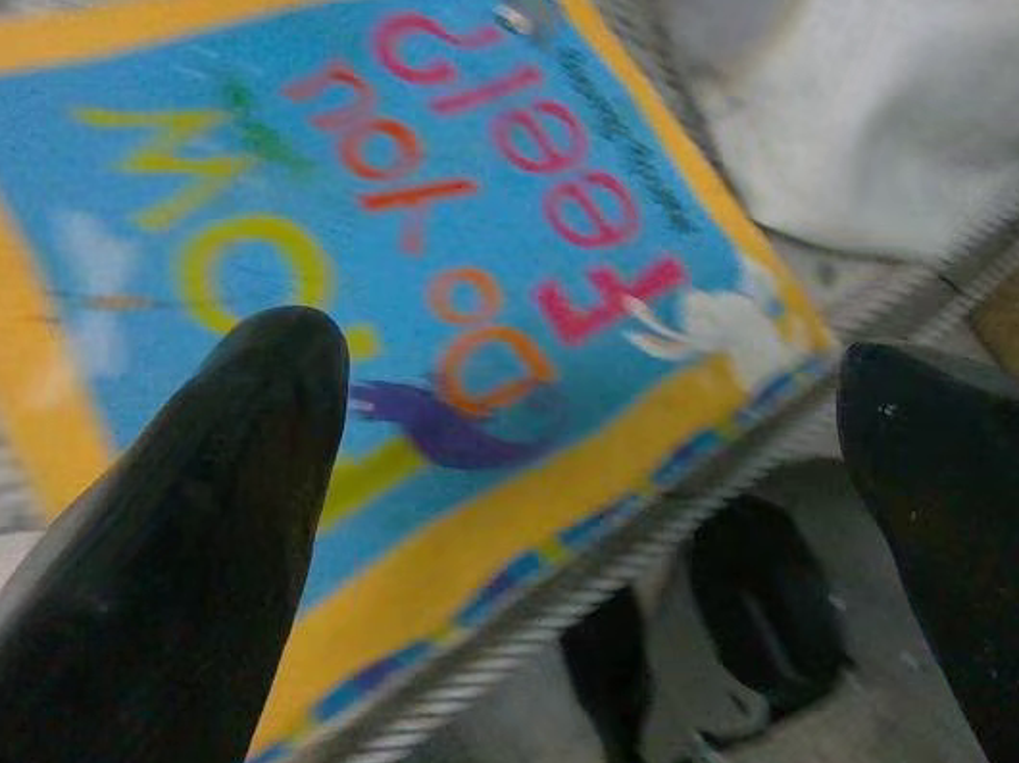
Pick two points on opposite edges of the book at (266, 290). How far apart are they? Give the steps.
Actual span ≈ 18.0 cm
Endpoints: (24, 466), (616, 38)
Apparent span = √((616 − 24)² + (466 − 38)²) = 731 px
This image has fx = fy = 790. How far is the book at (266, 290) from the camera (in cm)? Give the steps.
Distance = focal length × actual span / apparent span = 790 × 18.0 / 731 = 19.5 cm
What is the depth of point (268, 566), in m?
0.075
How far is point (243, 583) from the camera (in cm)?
7.0
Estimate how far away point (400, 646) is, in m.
0.155
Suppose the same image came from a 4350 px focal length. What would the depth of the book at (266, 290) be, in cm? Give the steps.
Distance = focal length × actual span / apparent span = 4350 × 18.0 / 731 = 107.1 cm
